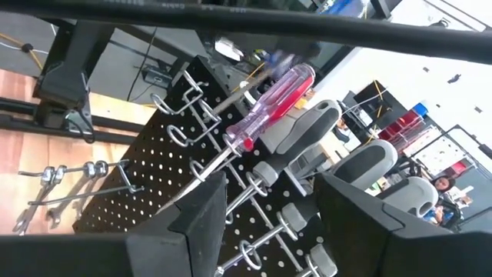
claw alignment to the red handle at pixel <276, 100> (mm; count right and down as positive): (+13, -6)
forward distance from the gripper tips along the approach axis to the red handle at pixel <276, 100> (mm): 137
